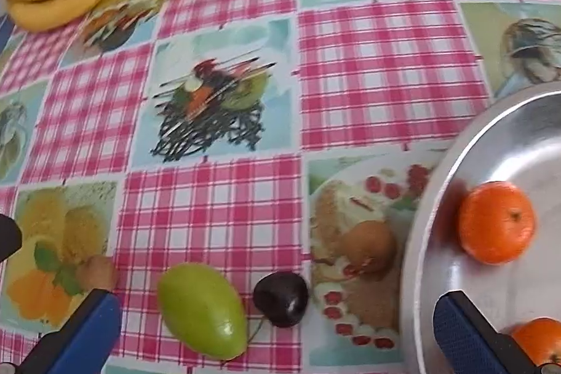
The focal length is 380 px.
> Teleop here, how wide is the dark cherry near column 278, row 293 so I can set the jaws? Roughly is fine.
0.03 meters
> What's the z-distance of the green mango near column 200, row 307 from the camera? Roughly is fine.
0.17 meters
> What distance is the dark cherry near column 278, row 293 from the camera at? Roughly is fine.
0.17 meters
